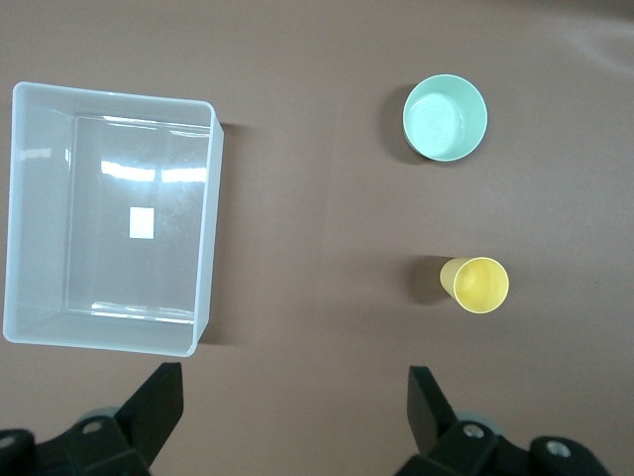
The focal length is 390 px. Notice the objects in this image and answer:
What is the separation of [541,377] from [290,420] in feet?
1.328

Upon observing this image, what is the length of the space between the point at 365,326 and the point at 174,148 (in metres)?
0.392

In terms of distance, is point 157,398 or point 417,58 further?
point 417,58

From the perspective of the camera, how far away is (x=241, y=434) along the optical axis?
0.592 meters

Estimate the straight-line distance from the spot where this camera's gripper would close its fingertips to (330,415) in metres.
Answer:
0.480

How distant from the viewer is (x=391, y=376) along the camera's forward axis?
1.962 feet

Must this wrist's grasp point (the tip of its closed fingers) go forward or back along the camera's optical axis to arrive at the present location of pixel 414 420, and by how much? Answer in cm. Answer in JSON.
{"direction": "back", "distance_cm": 2.5}

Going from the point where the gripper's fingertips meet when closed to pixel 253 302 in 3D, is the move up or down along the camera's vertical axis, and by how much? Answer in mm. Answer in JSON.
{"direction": "down", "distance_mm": 30}

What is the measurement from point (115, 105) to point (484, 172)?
53.2 cm

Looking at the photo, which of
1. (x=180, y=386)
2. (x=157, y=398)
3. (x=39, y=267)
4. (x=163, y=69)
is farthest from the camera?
(x=163, y=69)

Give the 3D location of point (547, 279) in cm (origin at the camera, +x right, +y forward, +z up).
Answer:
(35.9, 60.2, -5.8)

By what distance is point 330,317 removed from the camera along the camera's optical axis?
23.19 inches

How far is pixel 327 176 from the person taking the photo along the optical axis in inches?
22.75

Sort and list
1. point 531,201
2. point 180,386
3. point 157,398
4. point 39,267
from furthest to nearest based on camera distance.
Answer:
1. point 531,201
2. point 39,267
3. point 180,386
4. point 157,398

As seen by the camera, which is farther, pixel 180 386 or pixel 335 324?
pixel 335 324

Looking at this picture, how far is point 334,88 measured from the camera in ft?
1.876

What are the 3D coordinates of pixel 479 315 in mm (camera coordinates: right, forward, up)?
(251, 600, -115)

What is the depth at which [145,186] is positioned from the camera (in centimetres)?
56.6

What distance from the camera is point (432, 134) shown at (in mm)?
580

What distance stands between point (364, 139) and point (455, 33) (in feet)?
0.696

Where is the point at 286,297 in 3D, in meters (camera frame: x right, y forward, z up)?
(-0.051, 0.585, -0.083)

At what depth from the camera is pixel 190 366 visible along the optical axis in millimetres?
583

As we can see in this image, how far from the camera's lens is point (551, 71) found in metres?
0.585

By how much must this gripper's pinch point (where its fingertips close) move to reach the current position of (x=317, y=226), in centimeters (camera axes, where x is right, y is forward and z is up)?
(0.6, 41.7, 8.6)

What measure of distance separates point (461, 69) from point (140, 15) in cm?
48.1

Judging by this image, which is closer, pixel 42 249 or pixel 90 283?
pixel 42 249

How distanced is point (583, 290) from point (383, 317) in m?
0.324
